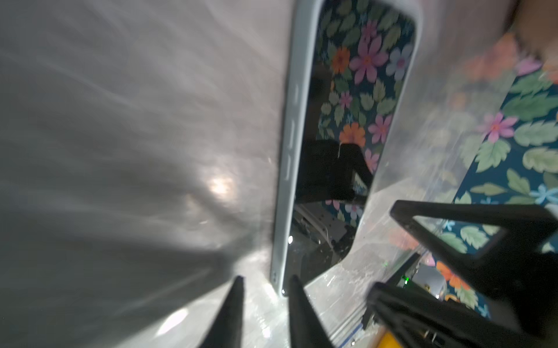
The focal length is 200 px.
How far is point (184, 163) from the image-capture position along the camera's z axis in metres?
0.07

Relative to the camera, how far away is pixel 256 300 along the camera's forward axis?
4.79 inches

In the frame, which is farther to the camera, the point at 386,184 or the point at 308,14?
the point at 386,184

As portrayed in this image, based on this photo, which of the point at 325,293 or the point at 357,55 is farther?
the point at 325,293

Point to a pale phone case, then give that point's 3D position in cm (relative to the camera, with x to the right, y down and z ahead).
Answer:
(292, 126), at (1.0, -2.0, 8.3)

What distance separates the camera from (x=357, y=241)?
0.19 m

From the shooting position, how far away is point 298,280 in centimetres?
7.9

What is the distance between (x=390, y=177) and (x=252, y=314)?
15.7 centimetres

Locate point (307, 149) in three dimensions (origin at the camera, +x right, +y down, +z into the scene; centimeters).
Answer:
(1.8, -1.1, 8.9)

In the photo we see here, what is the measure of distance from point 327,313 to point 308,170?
55 mm

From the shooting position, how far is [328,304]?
209 millimetres

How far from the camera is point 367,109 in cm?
10.5

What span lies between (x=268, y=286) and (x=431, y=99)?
197 millimetres

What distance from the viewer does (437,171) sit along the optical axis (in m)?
0.28

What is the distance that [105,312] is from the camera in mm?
68

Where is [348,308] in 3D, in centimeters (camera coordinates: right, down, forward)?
(10.9, 17.0, 26.5)

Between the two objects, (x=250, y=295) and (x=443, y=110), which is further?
(x=443, y=110)

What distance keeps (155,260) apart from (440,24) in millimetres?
208
